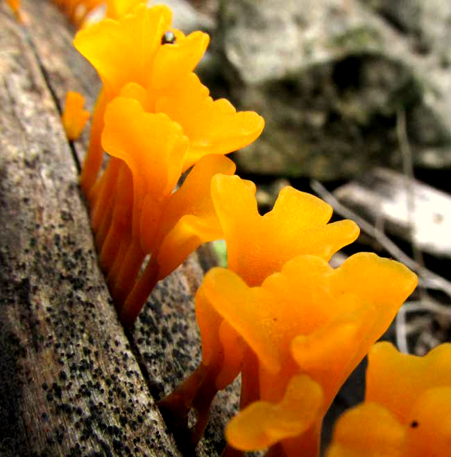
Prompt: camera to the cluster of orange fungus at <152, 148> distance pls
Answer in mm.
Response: 41 millimeters

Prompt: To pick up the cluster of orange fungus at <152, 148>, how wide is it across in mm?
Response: 8 millimeters

